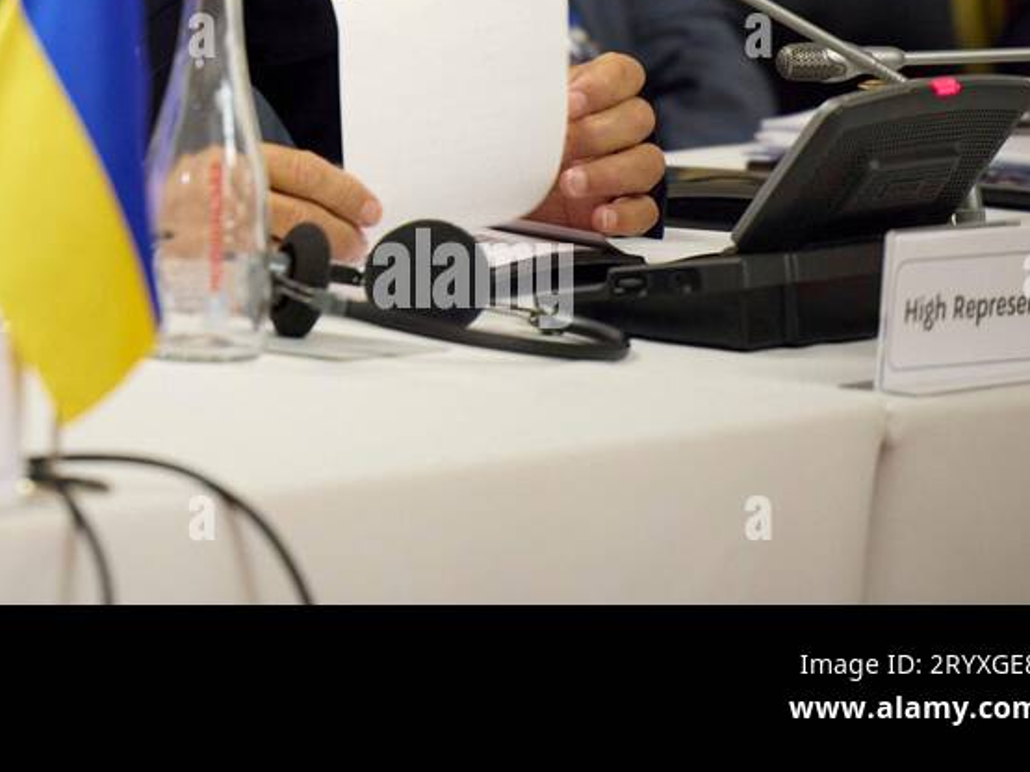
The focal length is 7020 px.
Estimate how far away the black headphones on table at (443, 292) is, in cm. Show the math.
Endpoints: (270, 312), (630, 337)
True size ~ 20.4 cm
Size in the image = sqrt((630 - 270)**2 + (337 - 312)**2) = 361 px
Depth = focal length * true size / size in the image = 7020 * 20.4 / 361 = 396.7 cm
